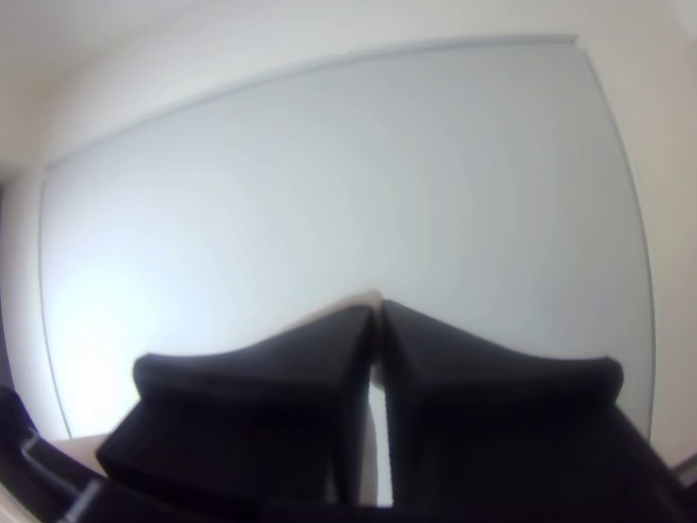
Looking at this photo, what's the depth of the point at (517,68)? 631 mm
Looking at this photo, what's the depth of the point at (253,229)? 714 mm
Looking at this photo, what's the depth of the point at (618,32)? 575 mm
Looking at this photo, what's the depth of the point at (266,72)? 719 mm
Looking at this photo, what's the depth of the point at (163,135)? 763 mm
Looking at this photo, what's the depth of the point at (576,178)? 609 mm
